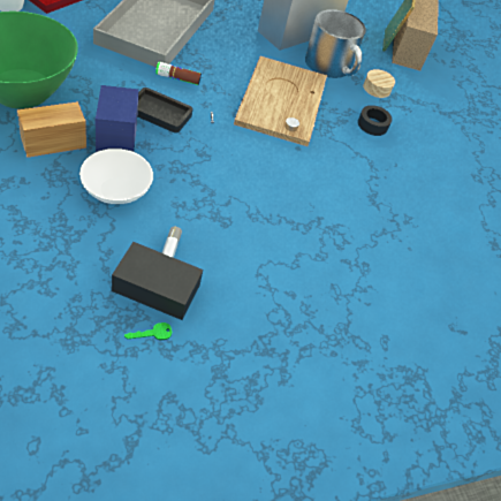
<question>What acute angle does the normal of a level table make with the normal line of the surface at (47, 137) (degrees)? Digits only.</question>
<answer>90</answer>
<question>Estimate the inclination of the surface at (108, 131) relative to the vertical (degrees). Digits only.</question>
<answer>0</answer>
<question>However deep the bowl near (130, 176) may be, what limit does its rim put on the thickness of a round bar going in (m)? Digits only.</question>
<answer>0.082</answer>
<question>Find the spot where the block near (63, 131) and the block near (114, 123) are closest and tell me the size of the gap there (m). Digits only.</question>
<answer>0.013</answer>
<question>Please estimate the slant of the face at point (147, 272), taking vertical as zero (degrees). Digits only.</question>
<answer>90</answer>
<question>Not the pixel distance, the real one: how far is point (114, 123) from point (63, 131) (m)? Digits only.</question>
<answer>0.066</answer>
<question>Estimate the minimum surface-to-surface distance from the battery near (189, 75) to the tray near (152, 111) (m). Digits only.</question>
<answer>0.045</answer>
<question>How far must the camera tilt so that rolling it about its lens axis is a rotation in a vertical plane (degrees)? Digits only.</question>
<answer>51</answer>
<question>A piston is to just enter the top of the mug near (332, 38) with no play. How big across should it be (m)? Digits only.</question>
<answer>0.072</answer>
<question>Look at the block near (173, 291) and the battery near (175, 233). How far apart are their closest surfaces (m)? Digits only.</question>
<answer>0.004</answer>
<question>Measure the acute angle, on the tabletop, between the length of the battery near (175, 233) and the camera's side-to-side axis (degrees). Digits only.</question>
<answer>80</answer>
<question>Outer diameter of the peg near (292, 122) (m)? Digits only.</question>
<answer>0.019</answer>
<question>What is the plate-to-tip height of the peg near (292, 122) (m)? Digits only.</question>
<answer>0.009</answer>
